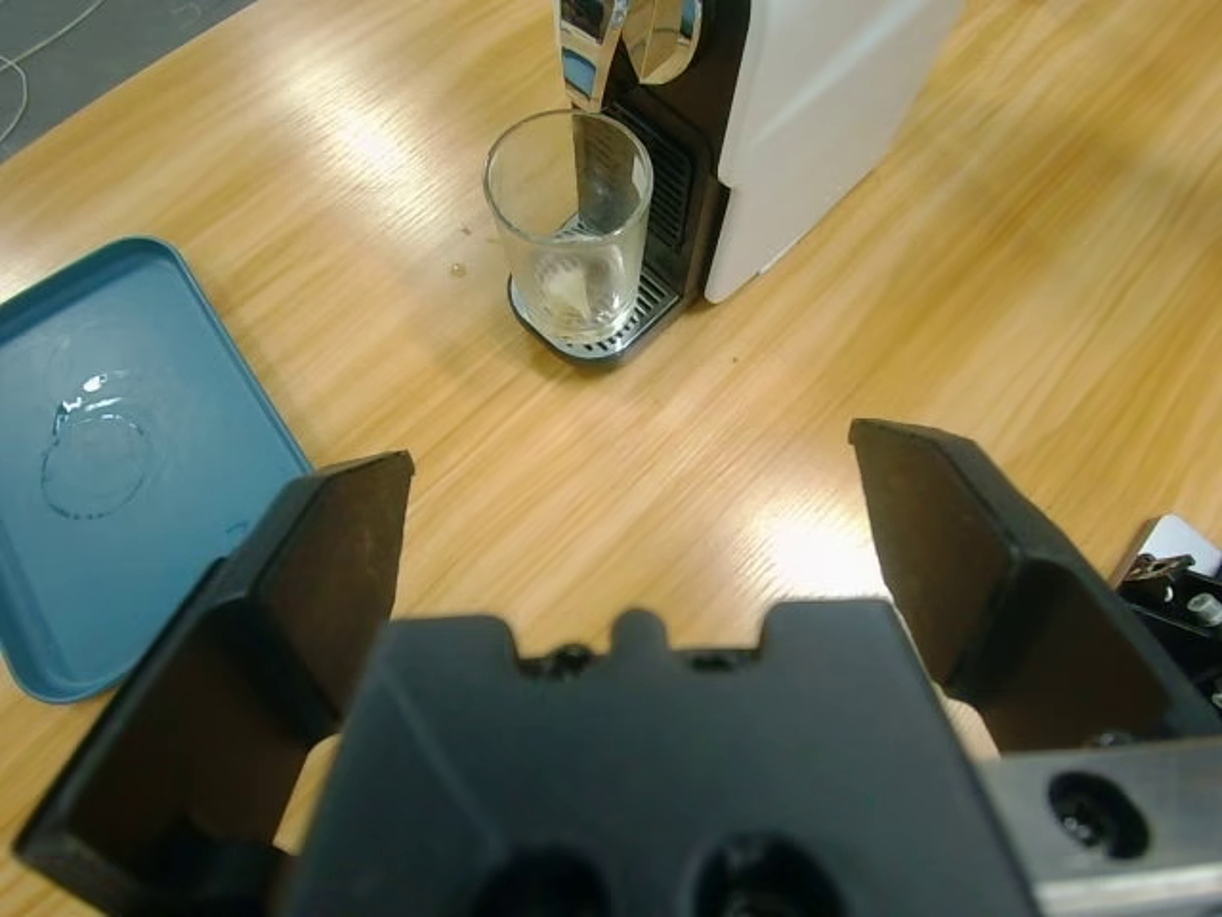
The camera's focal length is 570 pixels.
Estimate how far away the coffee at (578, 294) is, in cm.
29.4
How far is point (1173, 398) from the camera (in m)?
0.349
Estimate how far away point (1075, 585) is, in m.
0.069
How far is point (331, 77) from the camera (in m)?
0.388
